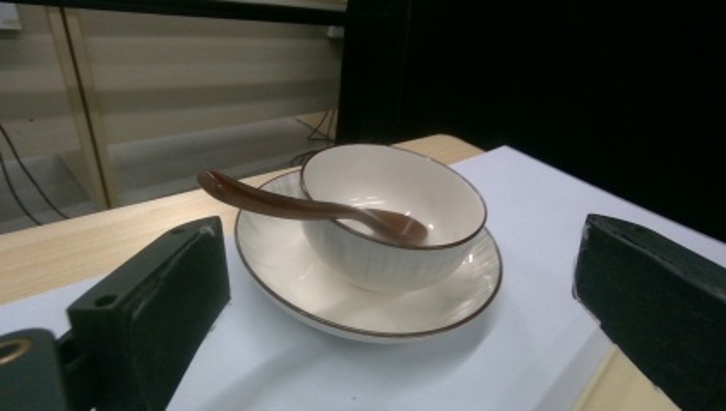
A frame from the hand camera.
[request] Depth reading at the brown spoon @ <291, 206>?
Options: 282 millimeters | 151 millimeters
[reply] 151 millimeters
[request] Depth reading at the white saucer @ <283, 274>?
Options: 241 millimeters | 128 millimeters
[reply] 241 millimeters
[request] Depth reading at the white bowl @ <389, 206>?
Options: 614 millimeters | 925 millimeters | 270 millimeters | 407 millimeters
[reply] 270 millimeters
